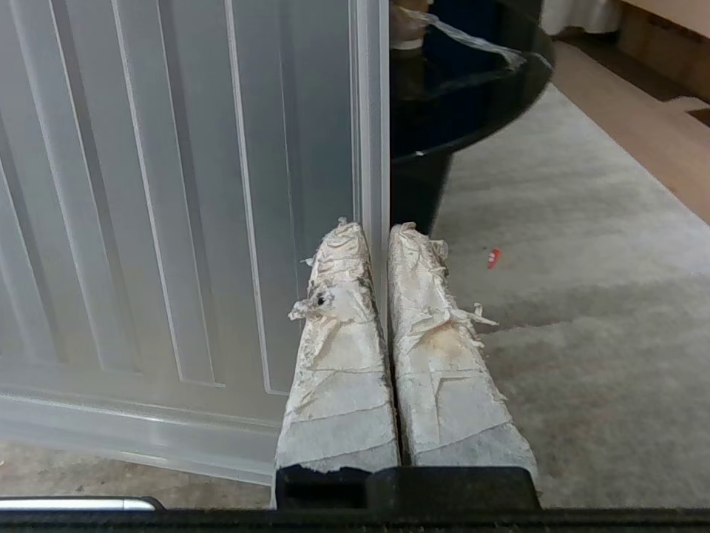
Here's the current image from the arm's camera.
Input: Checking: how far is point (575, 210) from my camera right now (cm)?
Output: ~118.5 centimetres
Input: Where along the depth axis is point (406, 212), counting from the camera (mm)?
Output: ~889 millimetres
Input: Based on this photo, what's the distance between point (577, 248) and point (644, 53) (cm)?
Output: ~113.2 centimetres
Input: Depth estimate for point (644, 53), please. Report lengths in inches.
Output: ~69.2 inches
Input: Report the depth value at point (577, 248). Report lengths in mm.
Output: ~1085 millimetres
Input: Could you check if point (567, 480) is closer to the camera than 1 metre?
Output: yes
